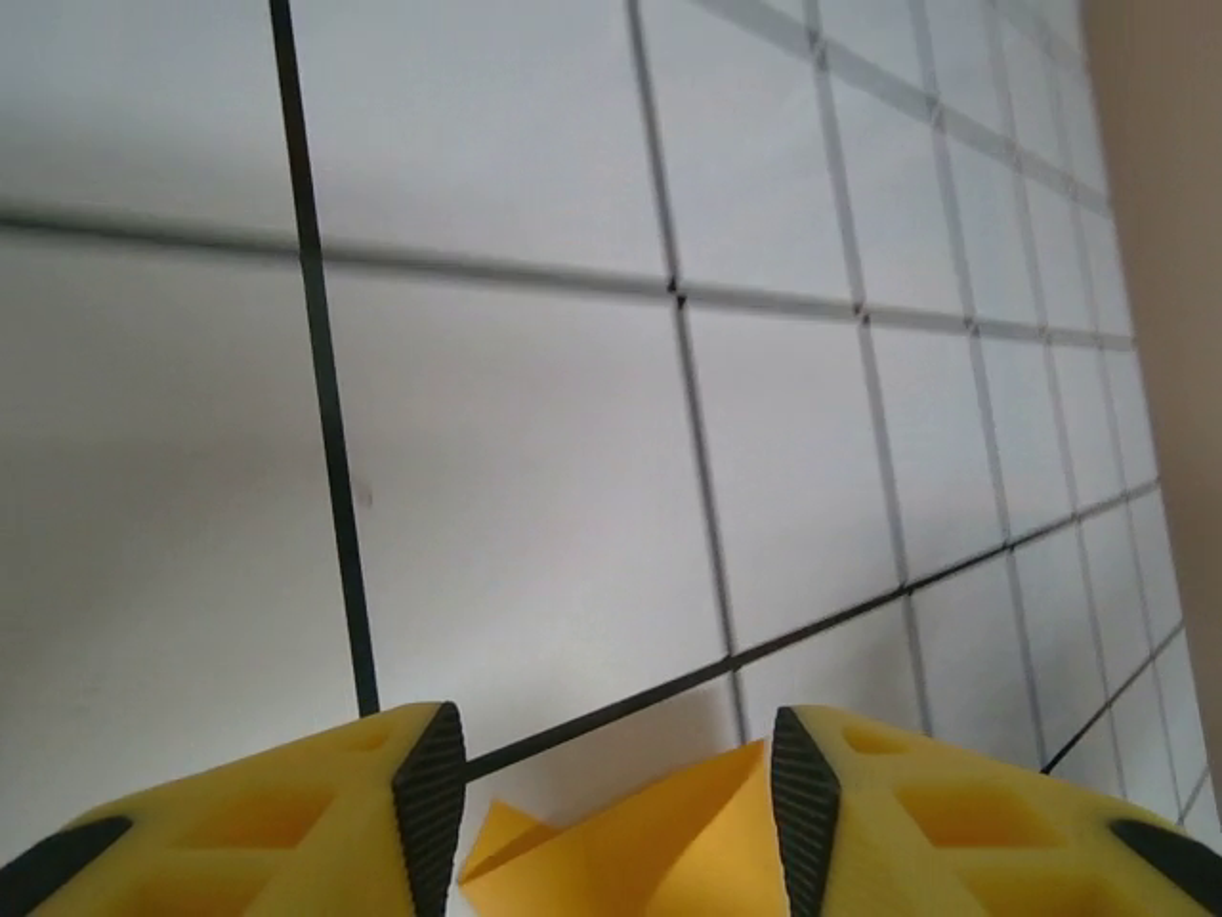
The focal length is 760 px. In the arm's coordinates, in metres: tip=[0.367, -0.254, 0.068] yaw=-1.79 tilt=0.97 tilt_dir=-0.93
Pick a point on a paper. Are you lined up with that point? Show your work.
Paper: pixel (659, 851)
Spot straight below the gripper: (389, 702)
Gap right in the picture ≈ 0.059 m
Gap up in the picture ≈ -0.034 m
Picture right, in the arm's axes = (cos(yaw), sin(yaw)) = (cos(-1.79), sin(-1.79)) = (-0.217, -0.976)
Picture up, in the arm's axes = (-sin(yaw), cos(yaw)) = (0.976, -0.217)
Move = gap right * picture right + gap up * picture up = 0.059 * (-0.217, -0.976) + (-0.034) * (0.976, -0.217) = (-0.046, -0.050) m
New position = tip + move = (0.367, -0.254) + (-0.046, -0.050) = (0.321, -0.304) m
Distance to move = sqrt((-0.046)^2 + (-0.050)^2) = 0.068 m
Lined up (within 0.02 m)? 0.068 >= 0.02, so no
